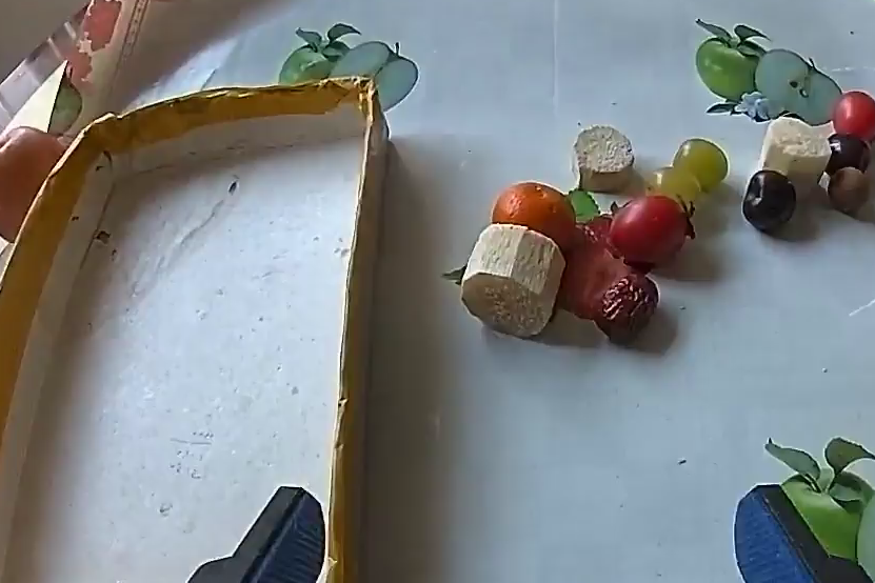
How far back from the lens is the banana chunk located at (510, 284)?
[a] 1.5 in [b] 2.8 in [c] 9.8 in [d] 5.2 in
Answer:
c
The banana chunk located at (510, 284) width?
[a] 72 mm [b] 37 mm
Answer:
b
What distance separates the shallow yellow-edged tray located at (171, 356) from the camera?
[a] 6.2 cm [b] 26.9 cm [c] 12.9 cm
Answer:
b
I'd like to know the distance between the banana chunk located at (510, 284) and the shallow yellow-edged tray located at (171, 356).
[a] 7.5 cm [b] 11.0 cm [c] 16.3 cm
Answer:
c
